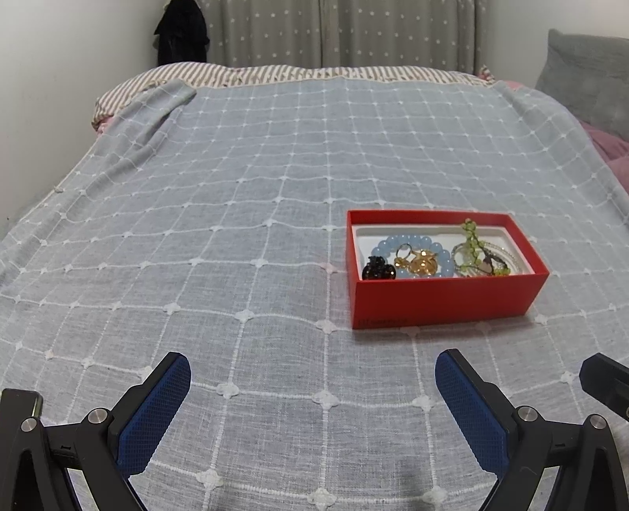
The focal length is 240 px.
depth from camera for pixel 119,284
280 millimeters
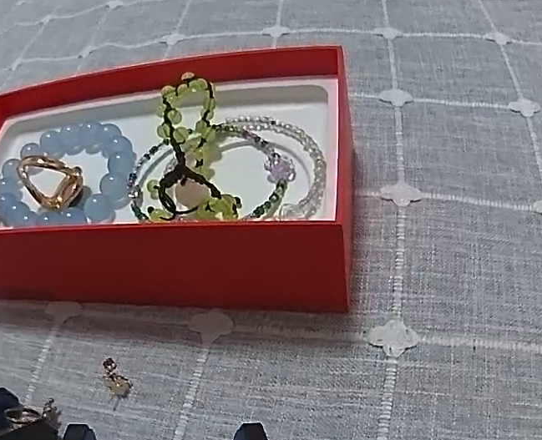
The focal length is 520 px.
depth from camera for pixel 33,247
186 millimeters
